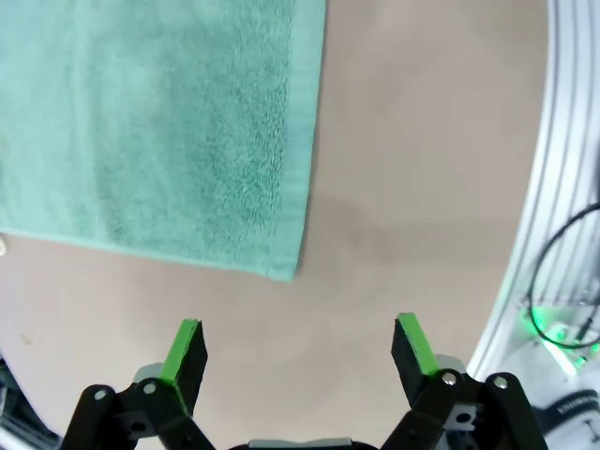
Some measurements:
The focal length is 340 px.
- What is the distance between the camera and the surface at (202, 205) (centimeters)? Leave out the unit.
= 22.3
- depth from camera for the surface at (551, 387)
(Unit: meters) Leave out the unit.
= 0.313
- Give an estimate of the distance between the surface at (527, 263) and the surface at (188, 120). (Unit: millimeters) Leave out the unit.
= 410
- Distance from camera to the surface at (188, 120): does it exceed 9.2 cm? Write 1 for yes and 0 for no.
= 1
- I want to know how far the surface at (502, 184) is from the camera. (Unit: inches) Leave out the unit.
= 7.7
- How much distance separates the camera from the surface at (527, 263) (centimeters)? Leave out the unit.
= 36.3
